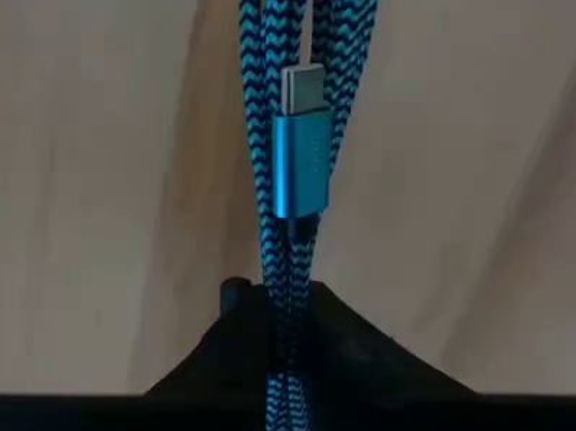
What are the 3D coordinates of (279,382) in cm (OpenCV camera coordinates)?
(-0.2, 3.2, 8.9)

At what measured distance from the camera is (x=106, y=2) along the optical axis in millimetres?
103

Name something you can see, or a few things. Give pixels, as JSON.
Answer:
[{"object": "teal cable", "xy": [289, 136]}]

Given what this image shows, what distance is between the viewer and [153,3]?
105 mm

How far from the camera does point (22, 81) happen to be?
105mm

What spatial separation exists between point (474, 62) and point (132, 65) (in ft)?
0.28

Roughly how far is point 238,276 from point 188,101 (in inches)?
1.98

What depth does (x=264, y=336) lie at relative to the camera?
0.08 metres

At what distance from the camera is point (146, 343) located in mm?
138

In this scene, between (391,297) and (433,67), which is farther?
(391,297)

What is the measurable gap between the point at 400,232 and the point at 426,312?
3.0 centimetres

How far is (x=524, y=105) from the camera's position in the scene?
130mm

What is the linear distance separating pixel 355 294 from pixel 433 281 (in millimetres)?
24

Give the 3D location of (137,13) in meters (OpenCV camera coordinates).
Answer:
(-0.035, -0.046, 0.105)

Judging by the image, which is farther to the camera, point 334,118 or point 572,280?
point 572,280

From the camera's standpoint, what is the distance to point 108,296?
0.425ft

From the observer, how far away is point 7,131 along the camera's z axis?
0.357 ft

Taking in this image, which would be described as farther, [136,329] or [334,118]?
[136,329]
